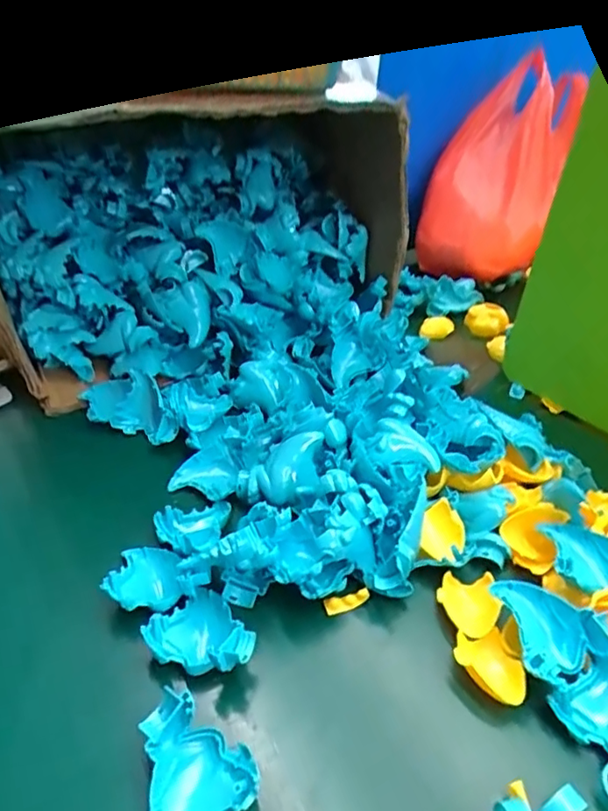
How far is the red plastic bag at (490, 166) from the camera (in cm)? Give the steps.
Endpoints: (537, 48), (463, 276)
Real size ≈ 34.1 cm
Size in pixels = √((537 − 463)² + (276 − 48)²) = 240 px
Focal length ≈ 560 px
Depth = focal length × real size ÷ size in pixels = 560 × 34.1 ÷ 240 = 79.6 cm
